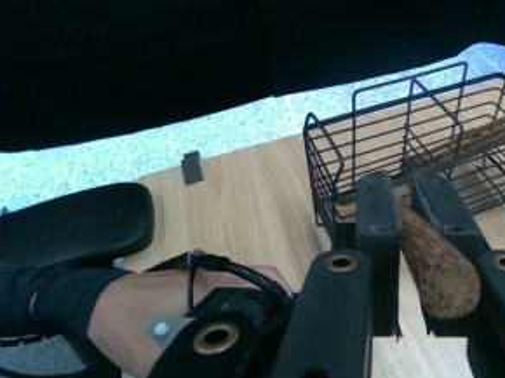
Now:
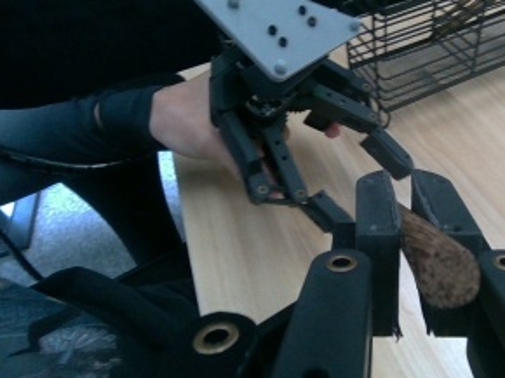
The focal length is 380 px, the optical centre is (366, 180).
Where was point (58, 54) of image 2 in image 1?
[38, 95]
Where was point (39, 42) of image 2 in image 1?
[19, 83]
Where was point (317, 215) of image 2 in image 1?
out of view
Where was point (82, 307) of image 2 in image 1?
out of view
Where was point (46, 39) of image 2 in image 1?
[26, 80]
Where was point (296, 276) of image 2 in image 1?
out of view
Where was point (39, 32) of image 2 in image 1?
[20, 73]
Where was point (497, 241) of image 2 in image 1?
out of view
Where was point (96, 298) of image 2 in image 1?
out of view
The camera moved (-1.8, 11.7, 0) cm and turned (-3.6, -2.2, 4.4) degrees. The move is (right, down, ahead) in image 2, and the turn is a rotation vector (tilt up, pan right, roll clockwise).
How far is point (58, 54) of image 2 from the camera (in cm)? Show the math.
Match in image 1: (38, 95)
Lens distortion: small
Without the rotation = (38, 95) rotated by (3.6, 2.2, -4.4) degrees = (52, 97)
Shift in y = 97 - 54 = 43 px
Pixels from centre = 97 - 180 = -83 px
Depth = (focal length · move down - pixels from centre · move ahead) / shift = (380 · 11.7 - (-83) · 0) / 43 = (4446 - 0) / 43 = 4446 / 43 = 103.4 cm
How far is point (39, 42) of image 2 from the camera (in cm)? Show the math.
Match in image 1: (19, 83)
Lens distortion: small
Without the rotation = (19, 83) rotated by (3.6, 2.2, -4.4) degrees = (33, 87)
Shift in y = 87 - 42 = 45 px
Pixels from centre = 87 - 180 = -93 px
Depth = (focal length · move down - pixels from centre · move ahead) / shift = (380 · 11.7 - (-93) · 0) / 45 = (4446 - 0) / 45 = 4446 / 45 = 98.8 cm
